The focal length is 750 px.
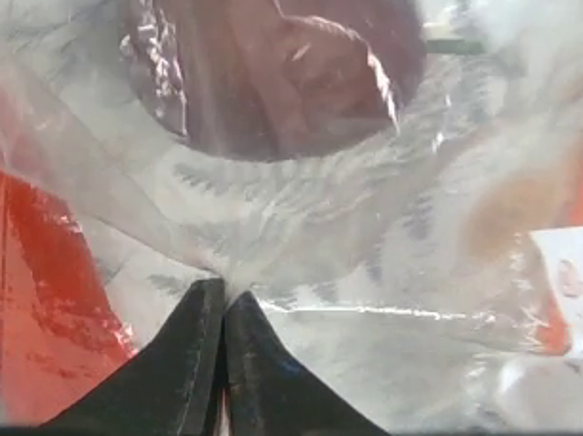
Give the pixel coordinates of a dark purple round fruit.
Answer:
(273, 25)

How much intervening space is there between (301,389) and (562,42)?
18.9 cm

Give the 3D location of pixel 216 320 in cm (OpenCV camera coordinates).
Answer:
(-1.2, 1.6, 12.0)

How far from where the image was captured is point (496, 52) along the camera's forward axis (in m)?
0.23

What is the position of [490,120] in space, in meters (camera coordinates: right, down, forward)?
(0.063, -0.031, 0.245)

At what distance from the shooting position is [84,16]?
0.17 m

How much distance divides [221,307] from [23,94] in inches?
3.17

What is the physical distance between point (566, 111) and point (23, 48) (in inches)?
7.01

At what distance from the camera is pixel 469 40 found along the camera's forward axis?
226mm

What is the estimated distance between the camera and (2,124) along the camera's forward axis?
0.17 metres

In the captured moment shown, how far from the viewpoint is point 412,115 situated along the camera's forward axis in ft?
0.76

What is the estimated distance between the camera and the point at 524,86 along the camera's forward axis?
0.800ft

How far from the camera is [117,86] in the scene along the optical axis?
0.18 m

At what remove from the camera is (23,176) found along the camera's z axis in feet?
0.59
